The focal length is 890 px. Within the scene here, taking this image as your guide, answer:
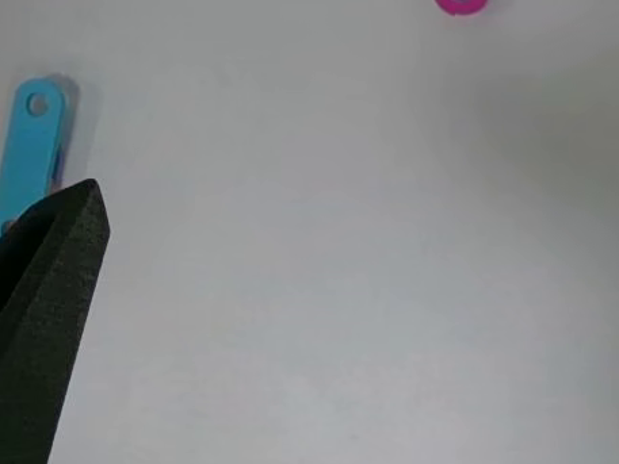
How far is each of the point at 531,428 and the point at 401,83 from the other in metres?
0.133

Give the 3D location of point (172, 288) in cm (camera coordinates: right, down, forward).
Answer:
(-5.1, 2.2, 34.1)

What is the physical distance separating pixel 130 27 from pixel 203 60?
3.3 cm

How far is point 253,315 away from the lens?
1.094ft

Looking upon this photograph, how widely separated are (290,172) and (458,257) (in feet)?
0.229

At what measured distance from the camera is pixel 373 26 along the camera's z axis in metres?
0.324

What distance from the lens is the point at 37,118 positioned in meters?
0.344

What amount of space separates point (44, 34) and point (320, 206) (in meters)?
0.130

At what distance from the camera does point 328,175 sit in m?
0.327

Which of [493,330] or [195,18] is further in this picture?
[195,18]

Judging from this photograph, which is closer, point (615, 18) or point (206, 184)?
point (615, 18)

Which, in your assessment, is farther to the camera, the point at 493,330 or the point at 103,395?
the point at 103,395

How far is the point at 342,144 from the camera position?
0.326 m

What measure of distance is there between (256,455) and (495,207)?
128mm

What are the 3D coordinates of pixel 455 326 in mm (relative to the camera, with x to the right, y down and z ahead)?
(53, 34, 315)

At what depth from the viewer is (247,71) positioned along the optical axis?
1.099ft

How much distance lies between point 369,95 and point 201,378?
124 millimetres

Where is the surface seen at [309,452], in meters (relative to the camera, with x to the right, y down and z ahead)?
(0.001, 0.082, 0.328)

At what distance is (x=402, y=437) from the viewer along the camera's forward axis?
320 mm

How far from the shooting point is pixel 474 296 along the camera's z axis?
31.4 centimetres

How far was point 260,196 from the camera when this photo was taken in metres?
0.333
